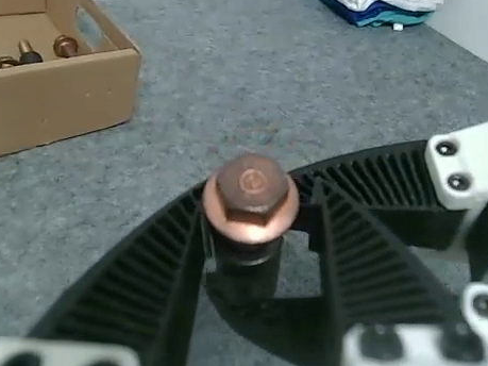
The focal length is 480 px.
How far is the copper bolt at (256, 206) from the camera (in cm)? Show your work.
True span ≈ 2.1 cm
Endpoints: (221, 169), (282, 234)
Span in the image = √((282 - 221)² + (234 - 169)²) = 89 px
Depth = focal length × true span / span in the image = 480 × 2.1 / 89 = 11.3 cm
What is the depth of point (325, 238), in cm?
10.1
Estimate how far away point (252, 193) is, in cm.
11.0
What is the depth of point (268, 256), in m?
0.122
